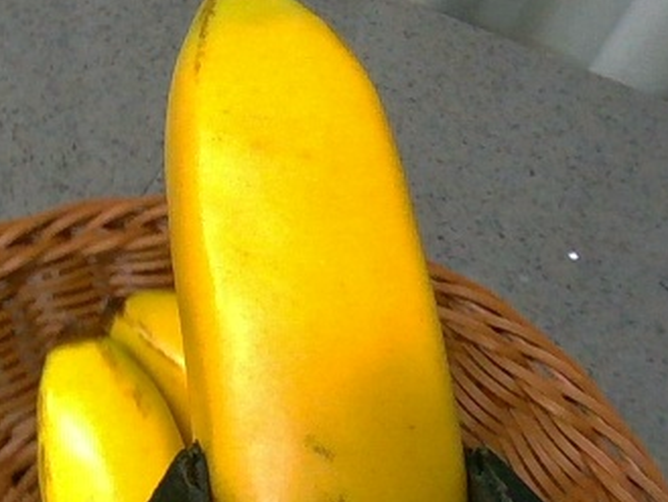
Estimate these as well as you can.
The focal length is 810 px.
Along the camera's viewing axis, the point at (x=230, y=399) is 3.5 inches out.
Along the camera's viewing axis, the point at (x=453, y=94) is 14.9 inches out.
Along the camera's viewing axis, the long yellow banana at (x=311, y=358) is 3.5 inches out.
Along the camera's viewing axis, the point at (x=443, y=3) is 16.5 inches out.
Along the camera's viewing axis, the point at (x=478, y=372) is 9.0 inches out.
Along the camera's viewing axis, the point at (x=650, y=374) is 12.2 inches out.
